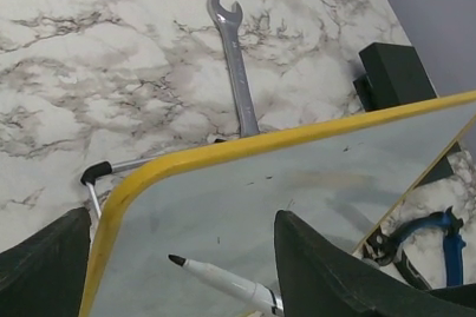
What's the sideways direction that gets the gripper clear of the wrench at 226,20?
left
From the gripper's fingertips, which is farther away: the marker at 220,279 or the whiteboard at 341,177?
whiteboard
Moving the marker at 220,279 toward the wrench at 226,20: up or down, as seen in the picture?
up
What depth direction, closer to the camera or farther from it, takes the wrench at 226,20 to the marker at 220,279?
closer
